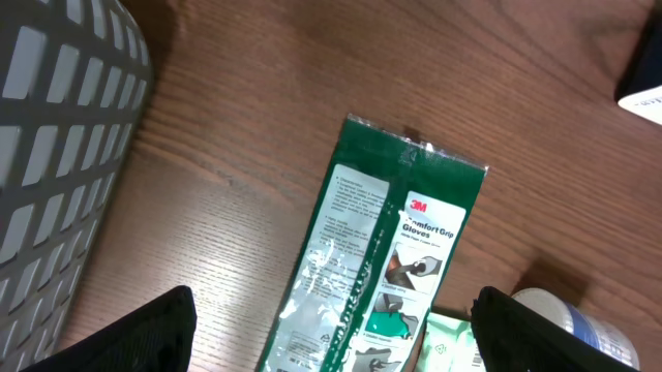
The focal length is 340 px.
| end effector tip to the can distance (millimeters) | 309 |
